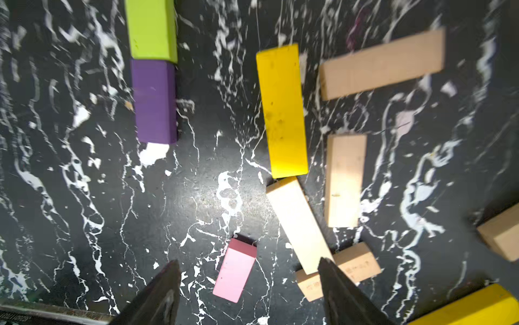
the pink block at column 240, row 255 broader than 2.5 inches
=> Nope
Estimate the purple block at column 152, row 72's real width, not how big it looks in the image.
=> 1.2 inches
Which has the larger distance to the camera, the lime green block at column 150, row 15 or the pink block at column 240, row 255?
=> The pink block
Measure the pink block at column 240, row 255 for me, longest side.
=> 2.5 inches
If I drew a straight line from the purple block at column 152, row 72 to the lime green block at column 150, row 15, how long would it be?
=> 1.4 inches
